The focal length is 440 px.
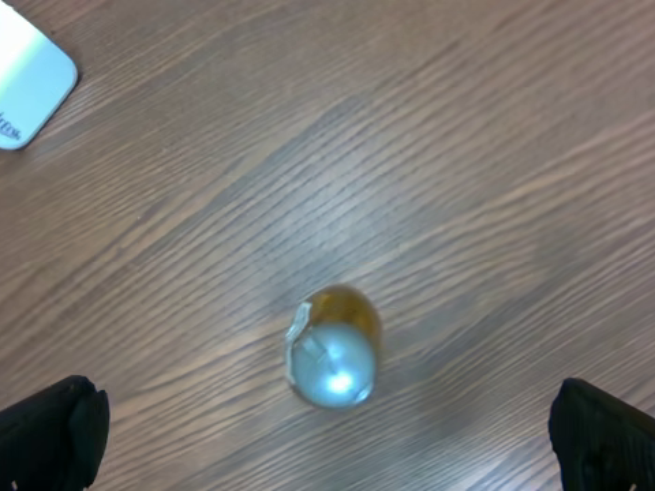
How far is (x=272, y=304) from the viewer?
0.329 m

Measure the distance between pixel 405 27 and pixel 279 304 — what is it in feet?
0.791

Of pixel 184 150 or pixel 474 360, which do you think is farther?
pixel 184 150

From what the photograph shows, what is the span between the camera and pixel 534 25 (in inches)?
13.91

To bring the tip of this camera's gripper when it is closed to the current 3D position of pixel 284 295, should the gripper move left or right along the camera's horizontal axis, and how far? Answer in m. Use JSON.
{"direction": "left", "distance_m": 0.028}

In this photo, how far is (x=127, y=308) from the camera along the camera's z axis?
1.087ft

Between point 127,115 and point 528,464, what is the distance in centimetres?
39.9

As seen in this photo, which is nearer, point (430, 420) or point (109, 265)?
point (430, 420)

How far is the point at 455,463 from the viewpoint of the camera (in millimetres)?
311

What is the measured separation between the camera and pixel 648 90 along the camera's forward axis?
13.53 inches

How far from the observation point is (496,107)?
1.132 feet

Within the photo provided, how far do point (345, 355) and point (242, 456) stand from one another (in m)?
0.201

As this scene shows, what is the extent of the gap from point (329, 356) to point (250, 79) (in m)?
0.267

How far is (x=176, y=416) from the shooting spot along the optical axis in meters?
0.320

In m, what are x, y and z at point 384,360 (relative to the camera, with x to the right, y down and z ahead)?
(0.041, 0.083, 0.322)

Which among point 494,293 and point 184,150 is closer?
point 494,293

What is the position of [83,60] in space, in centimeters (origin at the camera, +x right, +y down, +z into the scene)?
(-20.3, -15.4, 36.0)

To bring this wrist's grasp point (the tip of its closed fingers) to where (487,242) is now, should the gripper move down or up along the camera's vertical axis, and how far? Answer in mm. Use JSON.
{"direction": "up", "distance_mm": 36}

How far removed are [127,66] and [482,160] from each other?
295 millimetres

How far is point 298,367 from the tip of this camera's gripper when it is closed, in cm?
7.0

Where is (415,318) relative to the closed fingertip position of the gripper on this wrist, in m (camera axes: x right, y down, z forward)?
(0.068, 0.019, 0.230)

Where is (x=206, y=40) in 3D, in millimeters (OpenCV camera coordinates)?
(-99, -168, 360)

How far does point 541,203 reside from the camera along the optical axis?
0.334m

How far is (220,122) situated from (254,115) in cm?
2.8

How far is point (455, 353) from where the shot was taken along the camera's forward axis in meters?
0.321
